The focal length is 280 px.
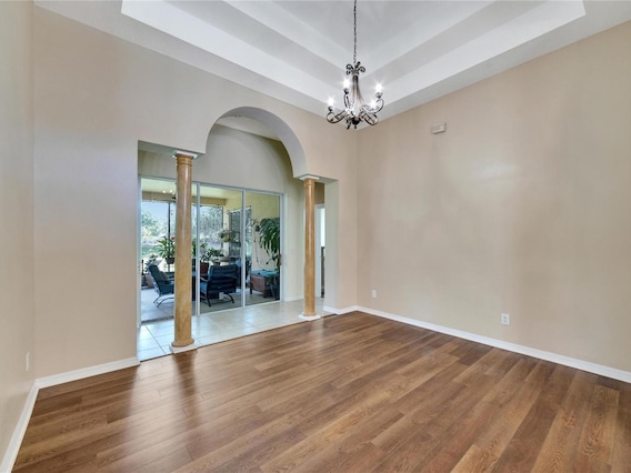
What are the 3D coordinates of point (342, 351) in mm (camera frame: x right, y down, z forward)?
(353, 1451, 3496)

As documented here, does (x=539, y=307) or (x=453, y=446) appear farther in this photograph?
(x=539, y=307)

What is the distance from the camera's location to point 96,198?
3.00m

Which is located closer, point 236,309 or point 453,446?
point 453,446

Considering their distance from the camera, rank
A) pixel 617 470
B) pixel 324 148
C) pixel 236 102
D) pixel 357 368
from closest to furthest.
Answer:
pixel 617 470
pixel 357 368
pixel 236 102
pixel 324 148

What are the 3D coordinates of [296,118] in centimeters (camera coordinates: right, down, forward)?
(-31, -197, 465)

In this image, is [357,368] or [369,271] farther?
[369,271]

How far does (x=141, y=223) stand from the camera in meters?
4.86

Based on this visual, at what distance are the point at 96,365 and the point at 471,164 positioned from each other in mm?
5101

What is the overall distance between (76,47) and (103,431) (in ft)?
11.7

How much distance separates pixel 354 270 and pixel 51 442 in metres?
4.42

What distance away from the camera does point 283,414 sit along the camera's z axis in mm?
2257

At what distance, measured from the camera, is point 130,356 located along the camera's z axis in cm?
317

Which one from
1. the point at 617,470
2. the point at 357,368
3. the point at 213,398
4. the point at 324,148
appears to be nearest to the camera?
the point at 617,470

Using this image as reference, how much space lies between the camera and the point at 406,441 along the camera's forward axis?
1929 mm

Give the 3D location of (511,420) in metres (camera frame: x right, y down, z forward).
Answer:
(1.54, 1.44, 2.12)

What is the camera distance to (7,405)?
1824mm

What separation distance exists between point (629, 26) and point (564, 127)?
1.00 meters

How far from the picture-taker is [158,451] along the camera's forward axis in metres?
1.89

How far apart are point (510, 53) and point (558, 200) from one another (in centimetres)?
182

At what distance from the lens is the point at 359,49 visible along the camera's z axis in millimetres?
4045

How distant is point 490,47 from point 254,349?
4776mm

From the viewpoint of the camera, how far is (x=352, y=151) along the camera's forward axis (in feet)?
17.9
